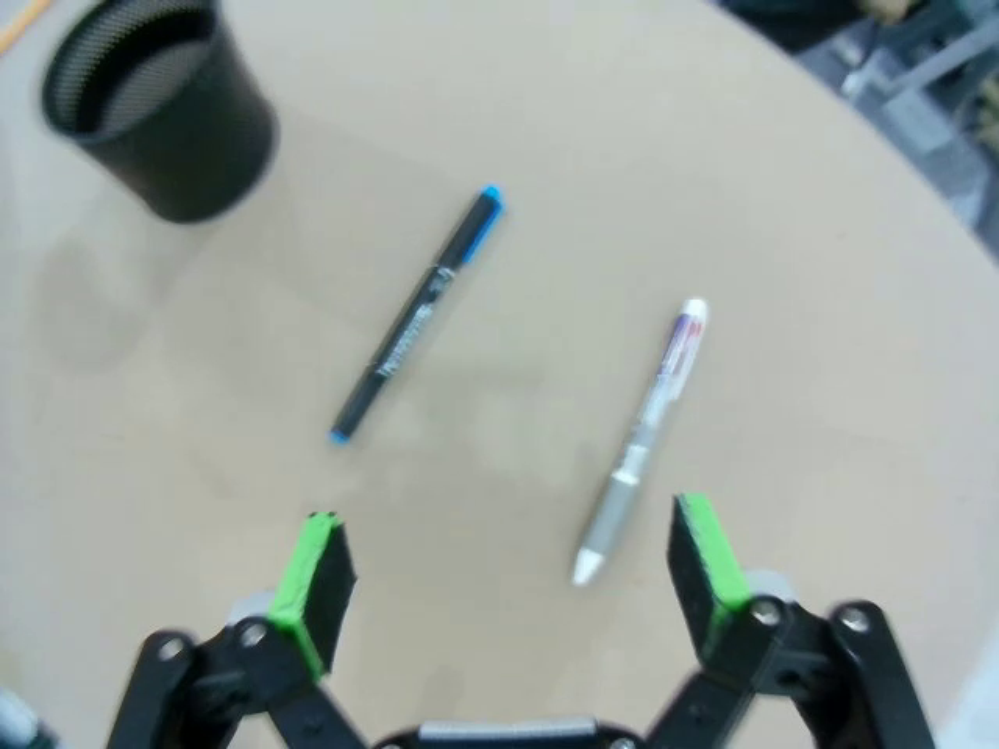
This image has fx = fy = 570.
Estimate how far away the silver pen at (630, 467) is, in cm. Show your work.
True span: about 14.8 cm
Edges: (581, 585), (702, 299)
Span in the image = sqrt((702 - 581)^2 + (585 - 299)^2) = 311 px
Distance = focal length * true span / span in the image = 570 * 14.8 / 311 = 27.1 cm
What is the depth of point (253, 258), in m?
0.241
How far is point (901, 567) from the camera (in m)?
0.276
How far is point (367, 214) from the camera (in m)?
0.249
